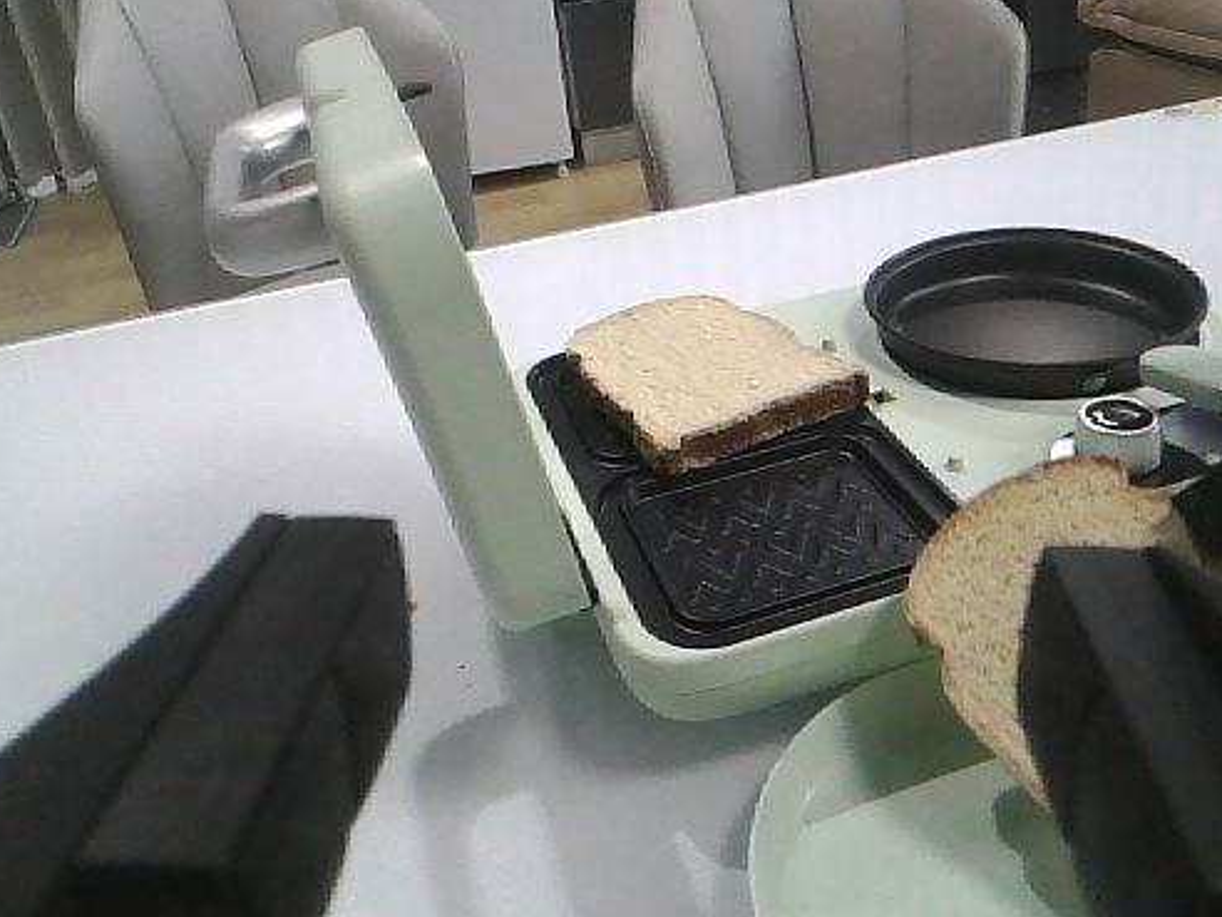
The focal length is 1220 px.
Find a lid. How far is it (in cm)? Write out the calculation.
Position in the image: (386, 214)
Opposite edges: (384, 351), (485, 311)
Size in the image = √((485 − 384)² + (351 − 311)²) = 109 px
Real size ≈ 3.0 cm
Distance from the camera = focal length × real size ÷ size in the image = 1220 × 3.0 ÷ 109 = 33.6 cm
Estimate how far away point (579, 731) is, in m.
0.466
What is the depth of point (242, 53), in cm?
165.5
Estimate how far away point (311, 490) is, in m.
0.641
